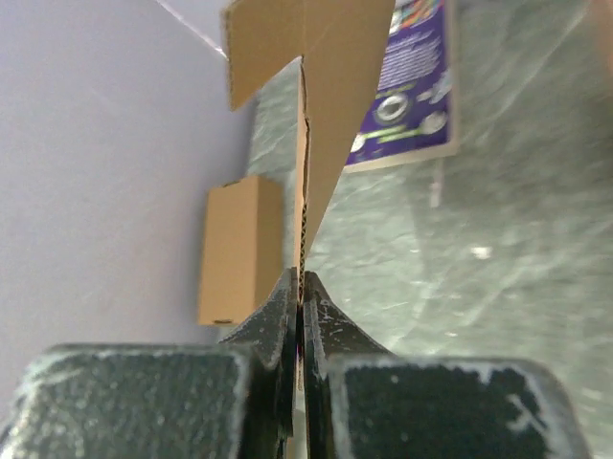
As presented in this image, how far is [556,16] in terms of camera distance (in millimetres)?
365

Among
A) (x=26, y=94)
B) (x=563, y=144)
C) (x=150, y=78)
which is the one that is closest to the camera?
(x=563, y=144)

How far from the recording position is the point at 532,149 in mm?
348

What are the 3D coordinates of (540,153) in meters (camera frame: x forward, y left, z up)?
(0.343, -0.217, 0.073)

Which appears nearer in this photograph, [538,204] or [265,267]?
[538,204]

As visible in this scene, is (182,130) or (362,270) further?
(182,130)

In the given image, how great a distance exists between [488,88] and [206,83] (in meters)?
0.38

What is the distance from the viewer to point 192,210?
519mm

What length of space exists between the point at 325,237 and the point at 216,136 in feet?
0.79

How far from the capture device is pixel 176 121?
49.9 cm

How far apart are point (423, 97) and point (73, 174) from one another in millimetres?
379

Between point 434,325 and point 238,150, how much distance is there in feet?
1.30

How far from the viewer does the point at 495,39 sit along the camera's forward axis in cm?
39.3

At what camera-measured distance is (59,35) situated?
38.2cm

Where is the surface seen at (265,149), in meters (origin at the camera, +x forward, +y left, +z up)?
(0.545, 0.058, 0.120)

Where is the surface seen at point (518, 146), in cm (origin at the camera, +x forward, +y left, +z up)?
(35.5, -20.3, 8.1)

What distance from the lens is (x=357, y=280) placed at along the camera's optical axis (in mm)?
414

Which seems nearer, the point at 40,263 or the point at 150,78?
the point at 40,263

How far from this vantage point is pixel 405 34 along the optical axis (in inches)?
16.89

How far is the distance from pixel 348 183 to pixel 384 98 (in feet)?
0.34

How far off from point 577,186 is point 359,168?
0.690 ft

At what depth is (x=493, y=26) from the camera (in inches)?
15.65

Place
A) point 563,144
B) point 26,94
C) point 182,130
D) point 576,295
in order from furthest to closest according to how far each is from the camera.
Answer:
point 182,130 → point 26,94 → point 563,144 → point 576,295
